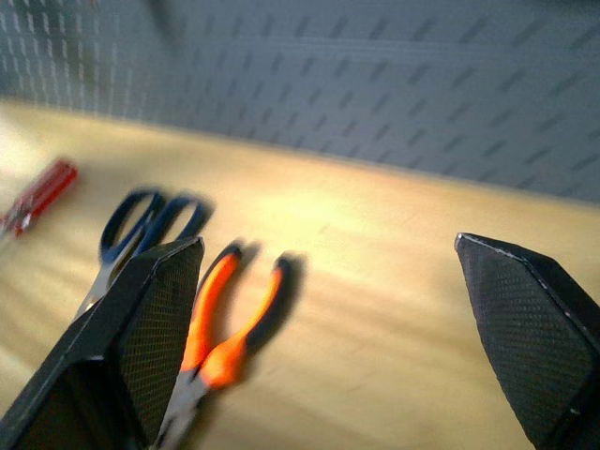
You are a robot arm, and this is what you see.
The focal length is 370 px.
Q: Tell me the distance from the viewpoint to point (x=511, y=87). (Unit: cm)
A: 20.7
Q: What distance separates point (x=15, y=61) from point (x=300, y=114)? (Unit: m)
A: 0.373
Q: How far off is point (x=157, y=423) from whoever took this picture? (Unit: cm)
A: 7.2
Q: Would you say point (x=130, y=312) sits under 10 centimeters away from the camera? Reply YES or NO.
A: YES
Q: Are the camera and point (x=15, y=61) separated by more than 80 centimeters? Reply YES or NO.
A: NO
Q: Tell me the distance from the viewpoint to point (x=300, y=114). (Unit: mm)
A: 293
